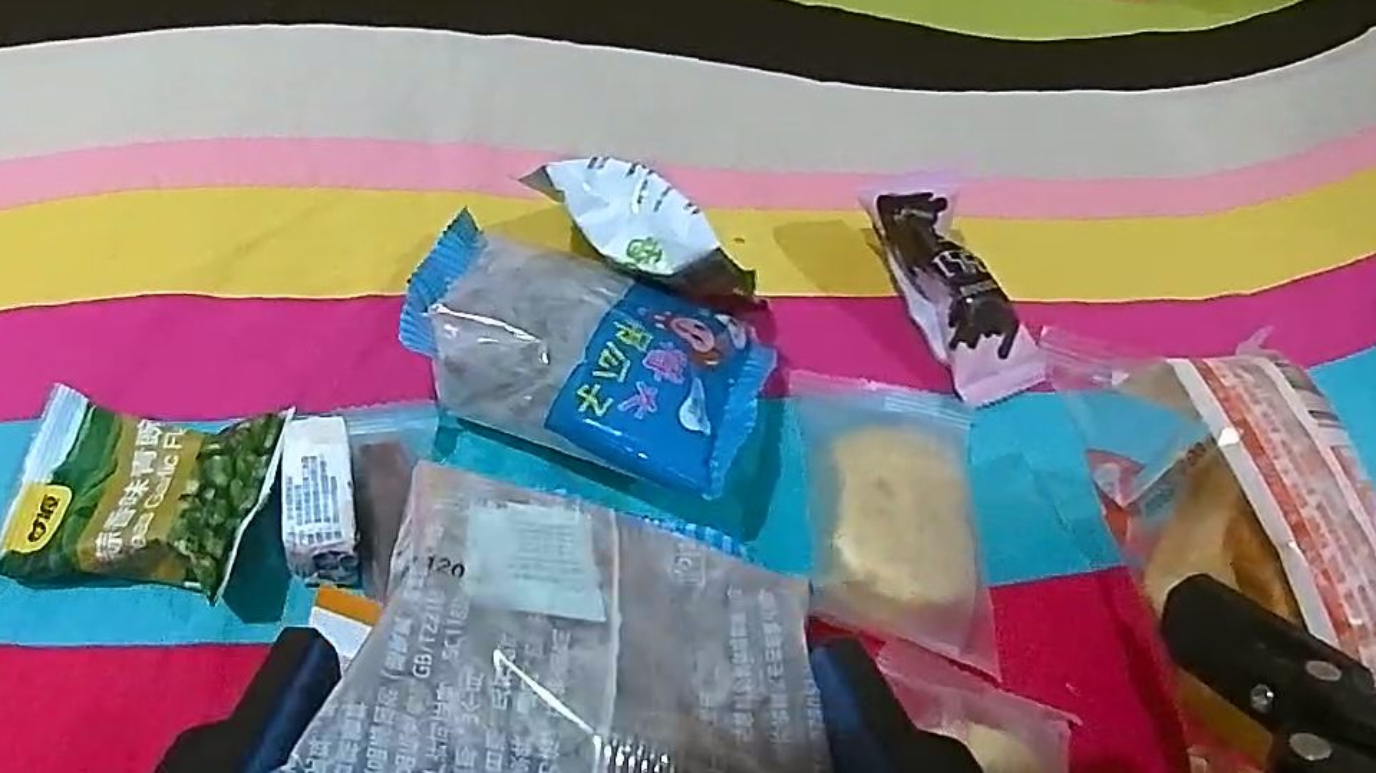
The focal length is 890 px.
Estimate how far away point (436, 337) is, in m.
0.203
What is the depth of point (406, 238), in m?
0.260
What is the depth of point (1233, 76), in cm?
34.6
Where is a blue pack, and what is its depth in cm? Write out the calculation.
Pixel: (548, 347)
Edge pixels: (408, 293), (754, 428)
Size in the image = sqrt((754 - 408)^2 + (428 - 293)^2) = 371 px
Actual size: about 8.9 cm
Depth = focal length * actual size / size in the image = 890 * 8.9 / 371 = 21.4 cm
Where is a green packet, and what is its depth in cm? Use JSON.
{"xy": [118, 496], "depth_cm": 18.0}
